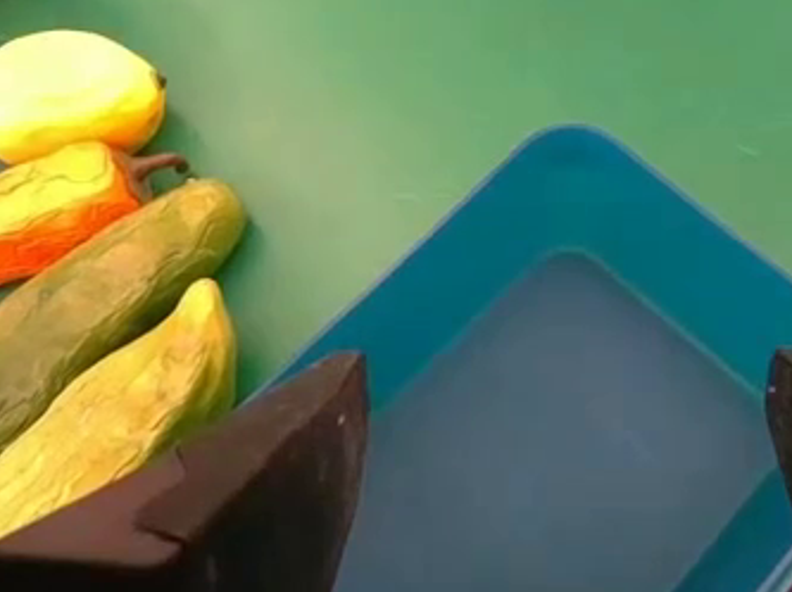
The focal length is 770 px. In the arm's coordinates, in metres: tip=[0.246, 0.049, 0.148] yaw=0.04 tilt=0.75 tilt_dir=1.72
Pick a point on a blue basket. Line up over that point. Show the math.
Blue basket: pixel (557, 414)
Spot straight below the gripper: (586, 485)
Gap right in the picture: about -0.009 m
Gap up in the picture: about 0.023 m
Picture right, in the arm's axes = (cos(yaw), sin(yaw)) = (cos(0.04), sin(0.04)) = (0.999, 0.040)
Picture up, in the arm's axes = (-sin(yaw), cos(yaw)) = (-0.040, 0.999)
Move = gap right * picture right + gap up * picture up = -0.009 * (0.999, 0.040) + 0.023 * (-0.040, 0.999) = (-0.010, 0.023) m
Goal = tip + move = (0.246, 0.049) + (-0.010, 0.023) = (0.236, 0.072) m
Length of the move = sqrt((-0.010)^2 + 0.023^2) = 0.025 m
Lined up already (within 0.02 m)? 0.025 >= 0.02, so no
